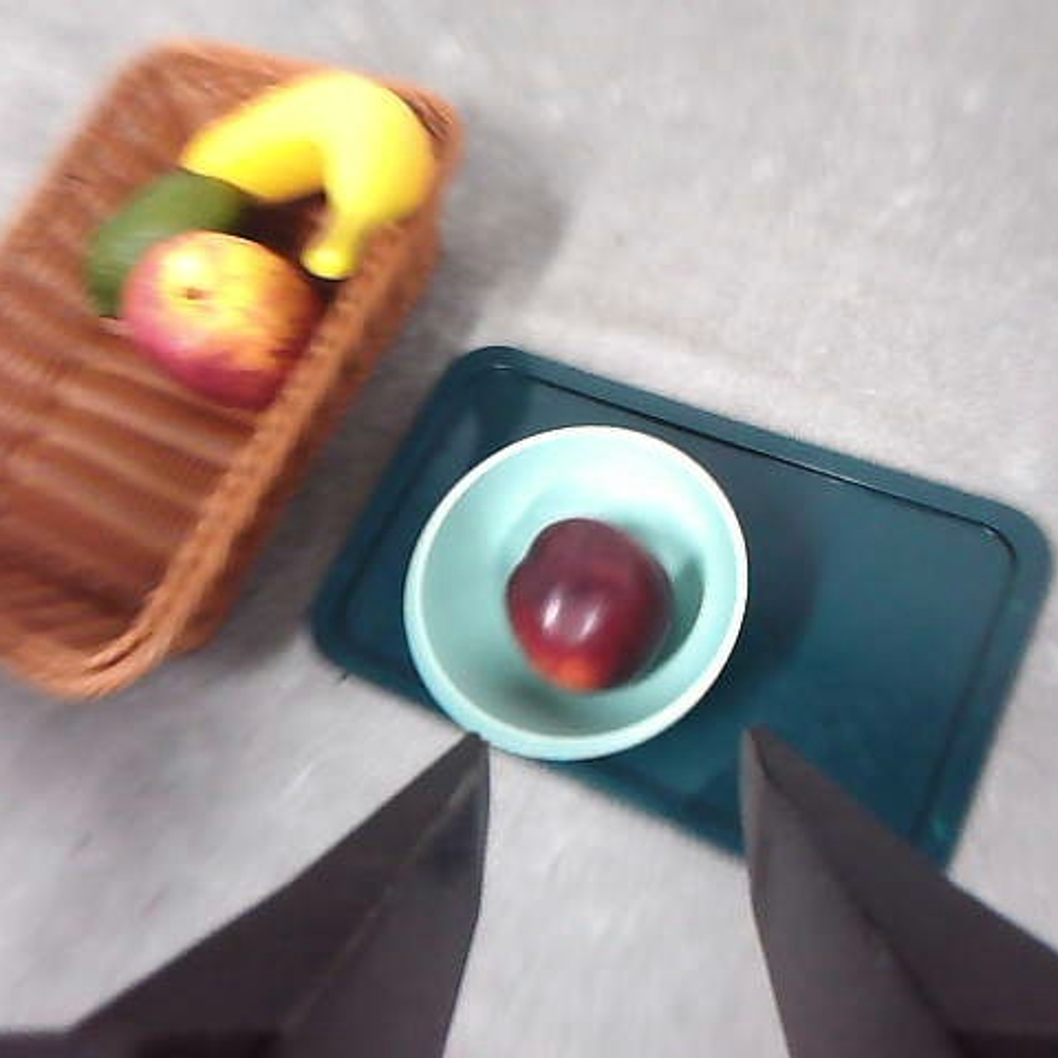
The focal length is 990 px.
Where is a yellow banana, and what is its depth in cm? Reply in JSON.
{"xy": [318, 148], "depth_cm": 42.3}
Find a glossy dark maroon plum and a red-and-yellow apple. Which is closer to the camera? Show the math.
Glossy dark maroon plum: at (589, 602), depth ≈ 33.8 cm
Red-and-yellow apple: at (221, 316), depth ≈ 40.1 cm
Comparison: 33.8 < 40.1
Closer to the camera: glossy dark maroon plum
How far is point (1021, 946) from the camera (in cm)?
7.5
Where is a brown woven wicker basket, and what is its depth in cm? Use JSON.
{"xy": [42, 519], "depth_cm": 45.9}
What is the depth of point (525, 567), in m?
0.35
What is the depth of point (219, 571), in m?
0.40
